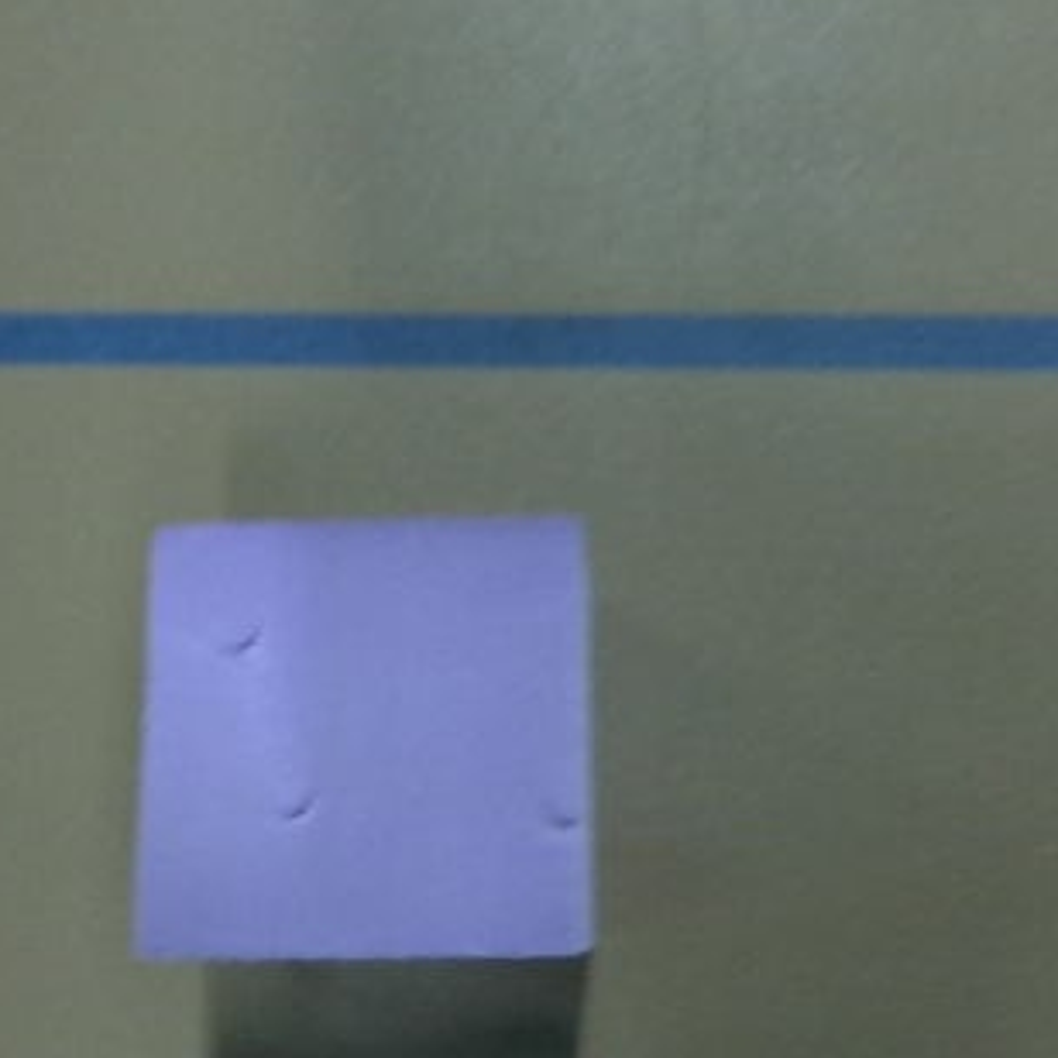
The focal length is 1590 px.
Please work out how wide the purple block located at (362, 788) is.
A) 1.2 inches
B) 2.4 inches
B
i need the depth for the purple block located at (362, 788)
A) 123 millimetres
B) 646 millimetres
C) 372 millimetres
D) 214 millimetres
D
